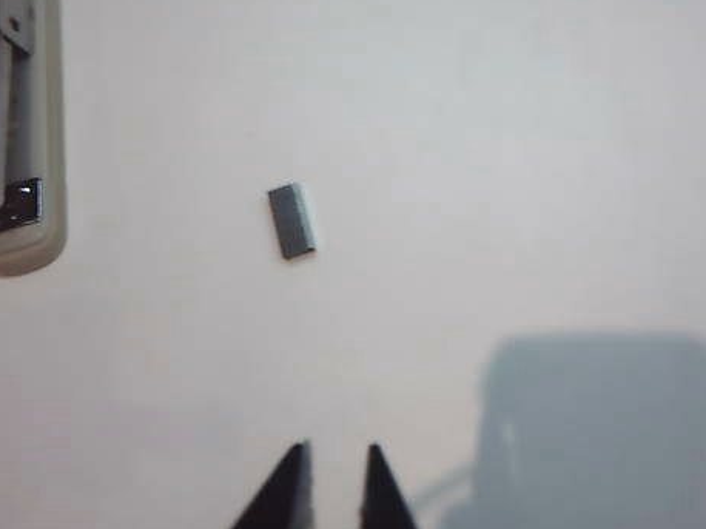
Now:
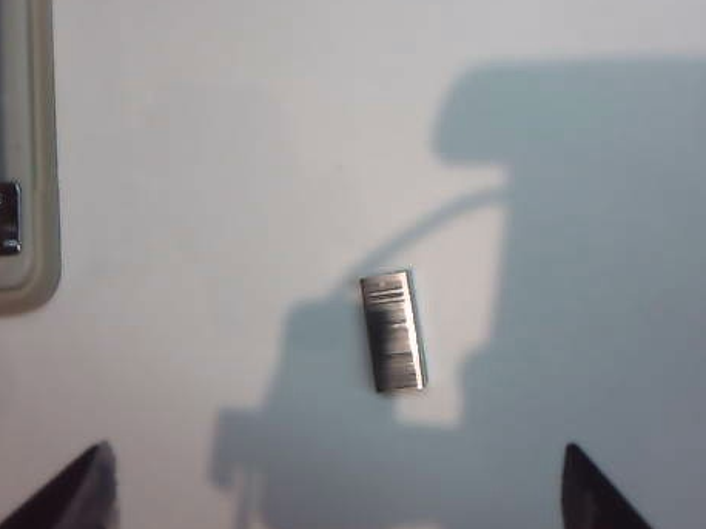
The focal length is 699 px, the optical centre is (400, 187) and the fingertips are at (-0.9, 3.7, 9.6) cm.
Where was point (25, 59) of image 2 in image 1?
[46, 105]
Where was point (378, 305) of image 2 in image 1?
[279, 205]
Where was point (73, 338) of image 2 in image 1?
[73, 279]
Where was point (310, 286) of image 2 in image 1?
[235, 202]
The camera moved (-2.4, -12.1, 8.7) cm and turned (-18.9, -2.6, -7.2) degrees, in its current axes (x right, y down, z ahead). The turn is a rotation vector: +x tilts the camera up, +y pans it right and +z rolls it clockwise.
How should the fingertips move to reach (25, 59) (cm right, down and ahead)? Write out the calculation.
Same point in image 1: (46, 105)
Lens distortion: small
With the camera's turn undone = (46, 105) rotated by (18.9, 2.6, 7.2) degrees = (78, -190)
Parallax in y = -190 - 59 = -249 px
Pixels from centre = -190 - 187 = -377 px
Depth = (focal length · move down - pixels from centre · move ahead) / parallax = (699 · (-12.1) - (-377) · 8.7) / (-249) = (-8457.9 - (-3279.9)) / (-249) = -5178 / (-249) = 20.8 cm
Right of the camera = (x - centre x) · depth / focal length = (25 - 400) · 20.8 / 699 = -11.2 cm
Down from the camera = (y - centre y) · depth / focal length = (59 - 187) · 20.8 / 699 = -3.8 cm
Offset = (right, down, depth) - fingertips = (-11.2, -3.8, 20.8) - (-0.9, 3.7, 9.6) = (-10.3, -7.5, 11.2) cm
Would the fingertips close on that exact spot? no
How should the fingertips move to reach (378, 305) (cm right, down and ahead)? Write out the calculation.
Same point in image 1: (279, 205)
Lens distortion: small
With the camera's turn undone = (279, 205) rotated by (18.9, 2.6, 7.2) degrees = (320, -46)
Parallax in y = -46 - 305 = -351 px
Pixels from centre = -46 - 187 = -233 px
Depth = (focal length · move down - pixels from centre · move ahead) / parallax = (699 · (-12.1) - (-233) · 8.7) / (-351) = (-8457.9 - (-2027.1)) / (-351) = -6430.8 / (-351) = 18.3 cm
Right of the camera = (x - centre x) · depth / focal length = (378 - 400) · 18.3 / 699 = -0.6 cm
Down from the camera = (y - centre y) · depth / focal length = (305 - 187) · 18.3 / 699 = 3.1 cm
Offset = (right, down, depth) - fingertips = (-0.6, 3.1, 18.3) - (-0.9, 3.7, 9.6) = (0.3, -0.6, 8.7) cm
Would the fingertips close on that exact spot? no
